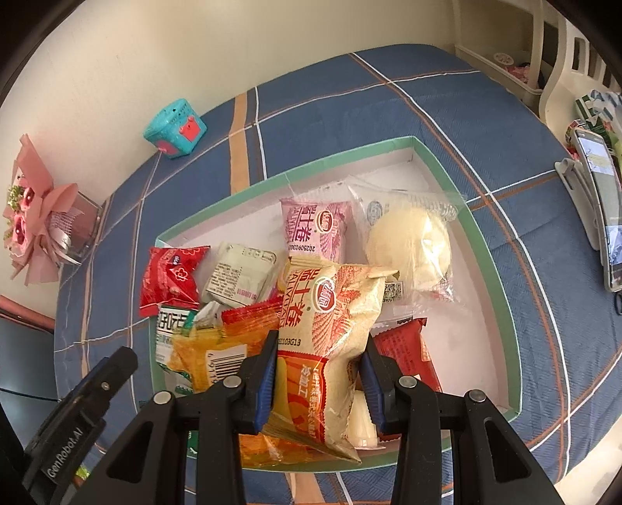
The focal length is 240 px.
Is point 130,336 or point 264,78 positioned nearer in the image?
point 130,336

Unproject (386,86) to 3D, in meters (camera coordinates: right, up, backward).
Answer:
(0.098, 0.257, -0.243)

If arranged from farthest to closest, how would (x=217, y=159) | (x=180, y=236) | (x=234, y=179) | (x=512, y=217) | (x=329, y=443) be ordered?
(x=217, y=159) → (x=234, y=179) → (x=180, y=236) → (x=512, y=217) → (x=329, y=443)

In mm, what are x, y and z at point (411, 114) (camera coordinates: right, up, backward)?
(111, 185, -214)

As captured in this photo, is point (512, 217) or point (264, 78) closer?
point (512, 217)

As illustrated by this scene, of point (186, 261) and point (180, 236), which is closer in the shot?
point (186, 261)

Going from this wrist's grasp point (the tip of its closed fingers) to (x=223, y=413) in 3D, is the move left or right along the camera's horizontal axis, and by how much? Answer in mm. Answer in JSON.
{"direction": "left", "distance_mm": 29}

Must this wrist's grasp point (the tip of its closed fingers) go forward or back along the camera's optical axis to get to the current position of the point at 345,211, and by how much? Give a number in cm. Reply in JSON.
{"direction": "forward", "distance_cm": 3.4}

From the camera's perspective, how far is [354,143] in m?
0.221

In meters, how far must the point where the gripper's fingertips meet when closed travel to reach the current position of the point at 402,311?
0.057

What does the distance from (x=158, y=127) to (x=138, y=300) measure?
26.5 cm

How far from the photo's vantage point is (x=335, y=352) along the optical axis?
8.8 cm

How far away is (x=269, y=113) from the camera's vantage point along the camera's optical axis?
287mm

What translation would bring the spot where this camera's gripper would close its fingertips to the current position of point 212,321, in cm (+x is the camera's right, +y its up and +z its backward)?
(-7.0, 0.5, -1.9)

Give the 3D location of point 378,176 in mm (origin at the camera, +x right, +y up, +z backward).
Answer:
(57, 88, -198)

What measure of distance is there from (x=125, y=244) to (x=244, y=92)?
36.0 cm

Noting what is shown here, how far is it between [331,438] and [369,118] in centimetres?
29.2

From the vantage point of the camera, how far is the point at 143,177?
369 mm

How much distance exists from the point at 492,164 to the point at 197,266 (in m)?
0.320

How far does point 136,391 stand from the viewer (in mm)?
213

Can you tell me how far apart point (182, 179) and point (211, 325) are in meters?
0.270

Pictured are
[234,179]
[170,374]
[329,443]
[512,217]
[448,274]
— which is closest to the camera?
[329,443]

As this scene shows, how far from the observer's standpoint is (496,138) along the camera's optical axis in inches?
6.87

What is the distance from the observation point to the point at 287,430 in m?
0.084

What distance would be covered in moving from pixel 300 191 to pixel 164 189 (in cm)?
25.4

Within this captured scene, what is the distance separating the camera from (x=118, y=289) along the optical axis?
0.923 feet

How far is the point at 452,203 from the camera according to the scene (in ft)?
0.434
